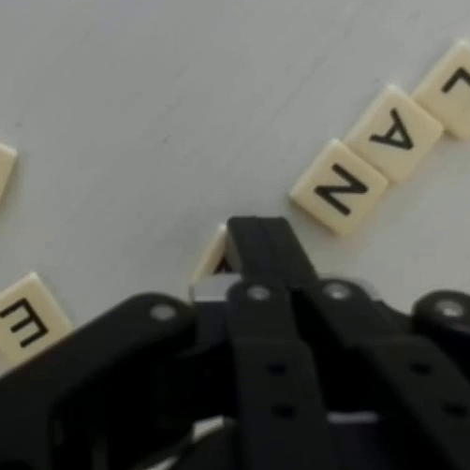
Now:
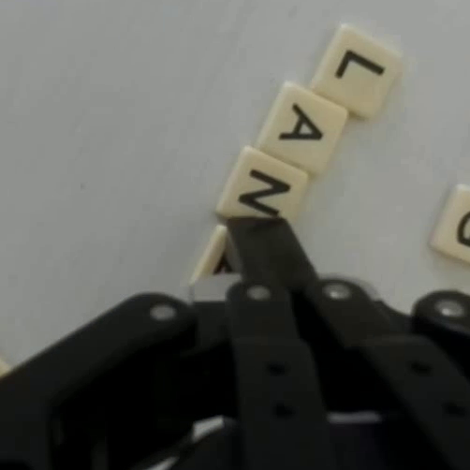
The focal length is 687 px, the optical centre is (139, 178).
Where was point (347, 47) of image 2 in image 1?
[460, 64]
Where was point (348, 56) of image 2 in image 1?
[459, 73]
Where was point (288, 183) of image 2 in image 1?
[367, 186]
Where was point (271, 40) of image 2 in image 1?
[387, 39]
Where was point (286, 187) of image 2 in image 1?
[364, 189]
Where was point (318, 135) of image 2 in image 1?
[409, 144]
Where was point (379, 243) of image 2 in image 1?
[438, 265]
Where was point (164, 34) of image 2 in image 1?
[283, 8]
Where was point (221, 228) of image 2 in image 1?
[289, 214]
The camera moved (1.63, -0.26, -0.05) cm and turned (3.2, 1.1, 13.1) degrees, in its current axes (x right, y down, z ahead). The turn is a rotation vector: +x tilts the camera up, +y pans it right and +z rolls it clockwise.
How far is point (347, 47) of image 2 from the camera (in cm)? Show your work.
Match in image 1: (460, 64)
Lens distortion: small
Without the rotation = (460, 64) rotated by (-3.2, -1.1, -13.1) degrees = (412, 37)
Shift in x = 412 - 347 = 65 px
Pixels from centre = 412 - 139 = 273 px
Depth = (focal length × move right - pixels from centre × move ahead) / shift = (687 × 1.63 - 273 × (-0.05)) / 65 = (1119.81 - (-13.65)) / 65 = 1133.46 / 65 = 17.4 cm
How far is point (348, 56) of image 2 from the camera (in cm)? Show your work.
Match in image 1: (459, 73)
Lens distortion: small
Without the rotation = (459, 73) rotated by (-3.2, -1.1, -13.1) degrees = (413, 46)
Shift in x = 413 - 348 = 65 px
Pixels from centre = 413 - 139 = 274 px
Depth = (focal length × move right - pixels from centre × move ahead) / shift = (687 × 1.63 - 274 × (-0.05)) / 65 = (1119.81 - (-13.7)) / 65 = 1133.51 / 65 = 17.4 cm
